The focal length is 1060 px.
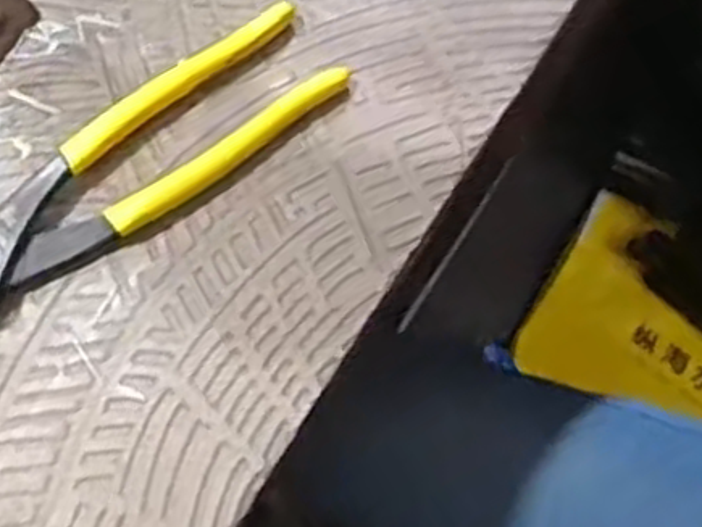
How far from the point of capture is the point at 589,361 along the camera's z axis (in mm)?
1222

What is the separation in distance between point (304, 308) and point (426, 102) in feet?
0.316

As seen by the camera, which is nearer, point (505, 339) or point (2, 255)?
point (2, 255)

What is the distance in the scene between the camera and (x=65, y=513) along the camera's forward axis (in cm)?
37.5

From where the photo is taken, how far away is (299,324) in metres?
0.392

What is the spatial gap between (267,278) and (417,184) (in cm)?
6.8

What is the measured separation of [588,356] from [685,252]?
16.9 cm

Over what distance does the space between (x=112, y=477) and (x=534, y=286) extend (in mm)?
896

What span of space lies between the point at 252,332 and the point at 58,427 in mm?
74

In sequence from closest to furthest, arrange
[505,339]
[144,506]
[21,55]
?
[144,506] < [21,55] < [505,339]

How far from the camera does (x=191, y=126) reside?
414mm

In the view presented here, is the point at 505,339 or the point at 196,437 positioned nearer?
the point at 196,437

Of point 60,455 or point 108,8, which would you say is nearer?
point 60,455

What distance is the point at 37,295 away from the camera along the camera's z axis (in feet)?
1.290

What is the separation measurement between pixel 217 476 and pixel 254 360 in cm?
4.1

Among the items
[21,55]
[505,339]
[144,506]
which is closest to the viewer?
[144,506]

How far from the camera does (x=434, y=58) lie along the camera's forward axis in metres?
0.423

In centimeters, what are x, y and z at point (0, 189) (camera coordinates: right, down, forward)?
(-13.4, -2.9, 40.5)

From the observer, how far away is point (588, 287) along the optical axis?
123.9 centimetres

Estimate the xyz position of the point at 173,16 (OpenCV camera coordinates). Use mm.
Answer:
(-73, -101, 424)

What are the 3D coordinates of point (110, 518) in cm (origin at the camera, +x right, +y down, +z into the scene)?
(-8.2, 8.5, 37.5)

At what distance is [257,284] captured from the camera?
396 millimetres

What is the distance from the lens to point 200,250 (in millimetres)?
399
